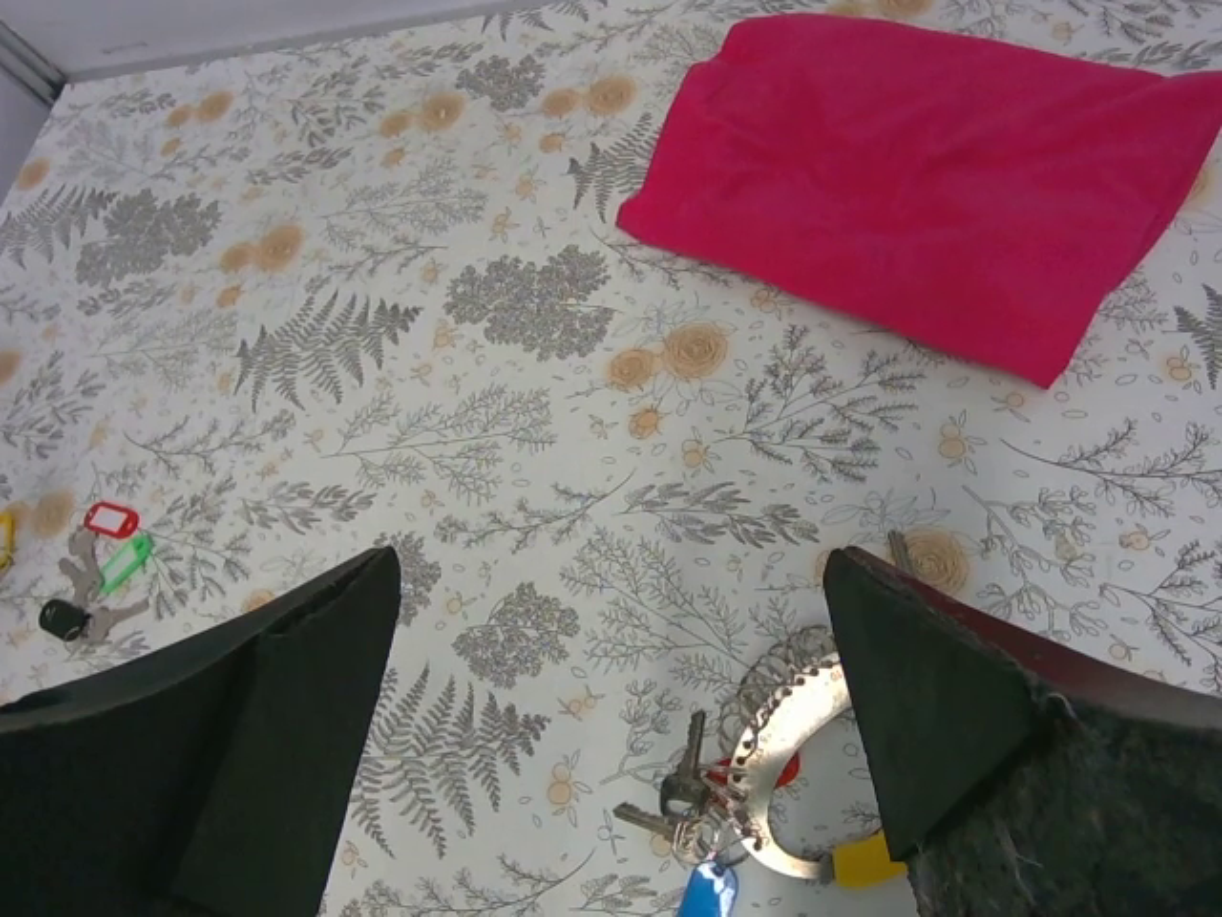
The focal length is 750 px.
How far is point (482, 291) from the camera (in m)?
0.523
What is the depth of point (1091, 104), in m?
0.427
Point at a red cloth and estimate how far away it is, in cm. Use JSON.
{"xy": [917, 172], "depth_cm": 44.1}
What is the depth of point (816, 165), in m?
0.461
